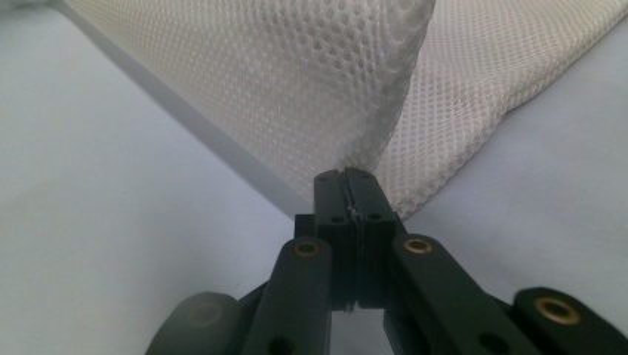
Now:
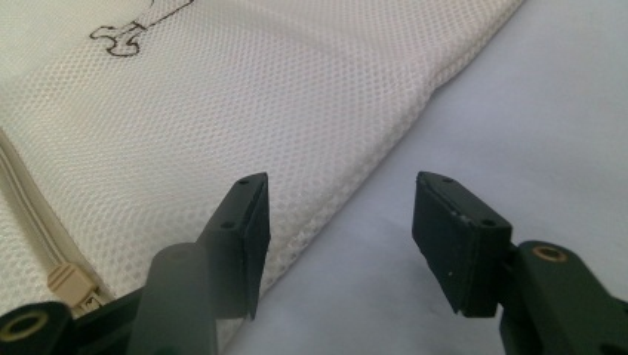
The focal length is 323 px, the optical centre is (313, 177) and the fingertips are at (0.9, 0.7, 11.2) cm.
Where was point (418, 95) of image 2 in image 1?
[491, 117]
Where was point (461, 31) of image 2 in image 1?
[538, 58]
